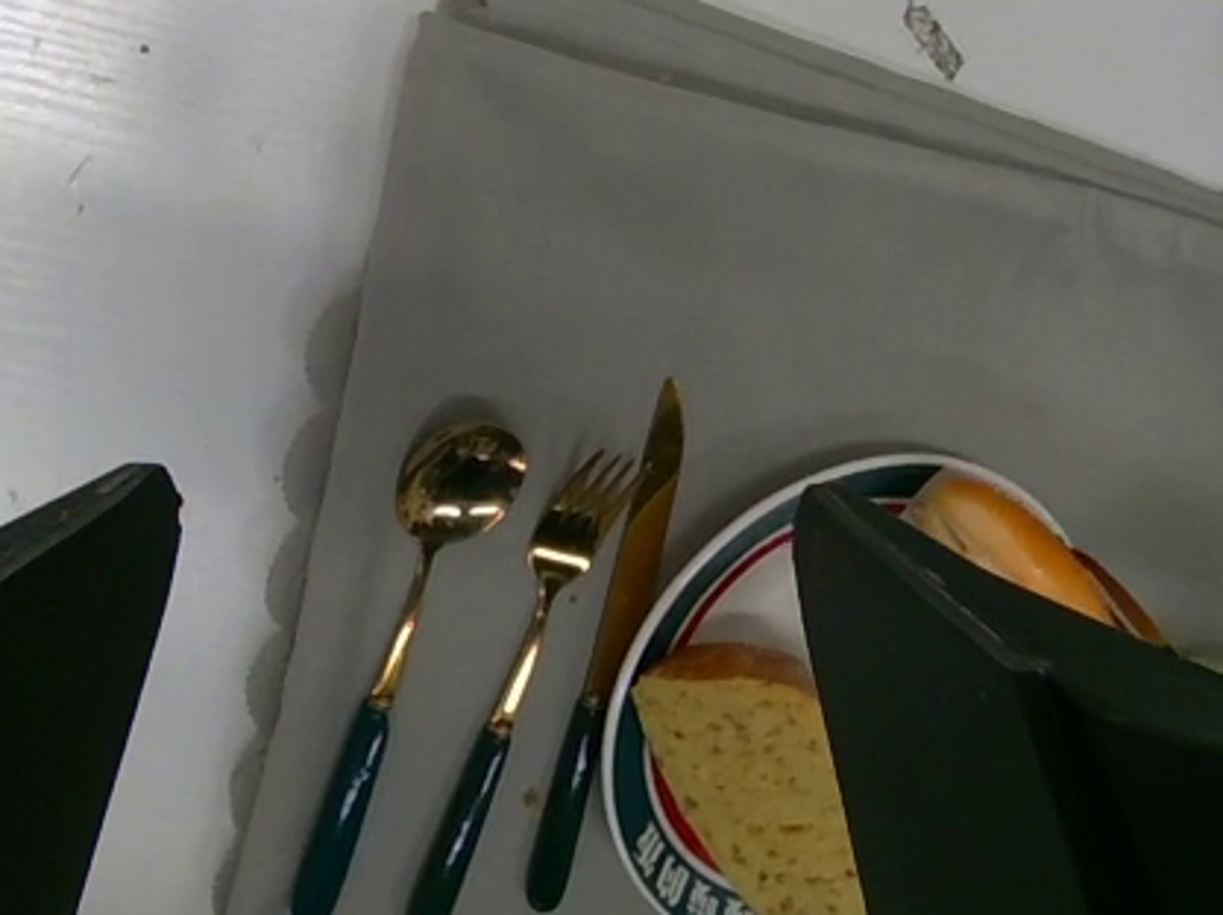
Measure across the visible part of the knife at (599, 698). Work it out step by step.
Actual size ≈ 18.7 cm
Endpoints: (539, 910), (682, 411)
Size in pixels = √((682 - 539)² + (910 - 411)²) = 519 px
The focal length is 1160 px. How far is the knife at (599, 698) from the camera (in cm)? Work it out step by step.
Distance = focal length · actual size / size in pixels = 1160 · 18.7 / 519 = 41.8 cm
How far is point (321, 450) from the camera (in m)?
0.355
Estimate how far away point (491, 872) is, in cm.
40.5
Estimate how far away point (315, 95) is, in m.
0.335
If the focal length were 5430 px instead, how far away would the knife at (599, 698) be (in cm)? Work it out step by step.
Distance = focal length · actual size / size in pixels = 5430 · 18.7 / 519 = 195.6 cm
